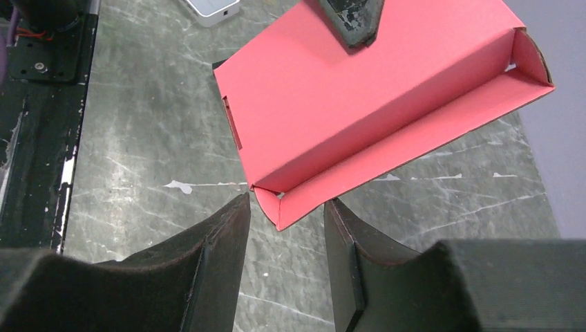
The gripper's remaining advance to be level with the cardboard at (338, 112) is 0.020 meters.
Seen from the wrist camera, the cardboard at (338, 112) is offset from the fingertips by 0.023 meters to the right.
